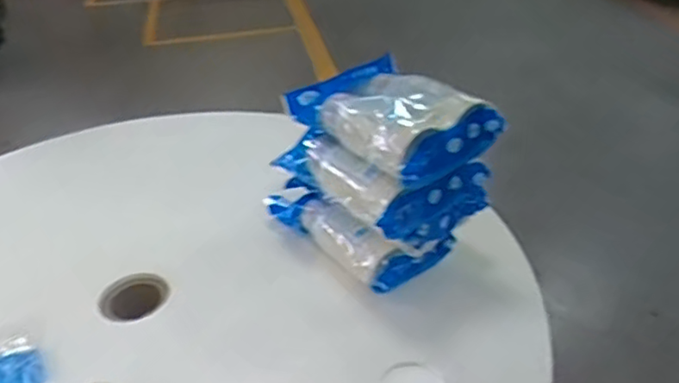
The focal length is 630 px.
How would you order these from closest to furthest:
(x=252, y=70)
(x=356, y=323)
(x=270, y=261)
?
(x=356, y=323) < (x=270, y=261) < (x=252, y=70)

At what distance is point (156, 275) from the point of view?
0.907 metres

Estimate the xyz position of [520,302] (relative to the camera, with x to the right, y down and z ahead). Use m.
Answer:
(0.237, 0.145, 0.824)

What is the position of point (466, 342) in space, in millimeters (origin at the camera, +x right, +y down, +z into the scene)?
(160, 189, 789)

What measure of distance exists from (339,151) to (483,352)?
310 mm

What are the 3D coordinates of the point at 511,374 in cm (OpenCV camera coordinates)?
(20.5, 21.8, 74.7)

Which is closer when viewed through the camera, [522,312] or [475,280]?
[522,312]

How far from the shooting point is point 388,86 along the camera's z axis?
831 mm

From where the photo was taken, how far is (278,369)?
744 millimetres

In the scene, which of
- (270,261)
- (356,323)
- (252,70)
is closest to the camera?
(356,323)

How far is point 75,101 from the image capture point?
1.806m

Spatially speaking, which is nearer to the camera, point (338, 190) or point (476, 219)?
point (338, 190)

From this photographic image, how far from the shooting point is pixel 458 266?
92.4cm

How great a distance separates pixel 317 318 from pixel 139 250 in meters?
0.302

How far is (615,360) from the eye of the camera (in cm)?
137.9

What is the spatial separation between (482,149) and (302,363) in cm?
34.5

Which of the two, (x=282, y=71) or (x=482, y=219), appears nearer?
(x=482, y=219)

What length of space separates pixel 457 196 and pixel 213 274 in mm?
358

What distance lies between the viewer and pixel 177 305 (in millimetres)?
890

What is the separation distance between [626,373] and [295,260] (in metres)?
0.889

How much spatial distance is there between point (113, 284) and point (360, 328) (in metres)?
0.377

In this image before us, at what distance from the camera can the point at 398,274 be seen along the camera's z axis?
859 mm

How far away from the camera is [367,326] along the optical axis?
2.583ft
